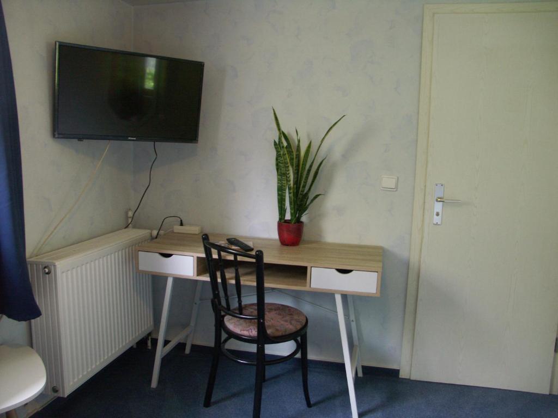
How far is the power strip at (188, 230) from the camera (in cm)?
257.4
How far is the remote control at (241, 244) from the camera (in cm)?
221.3
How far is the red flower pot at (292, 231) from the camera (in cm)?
233.2
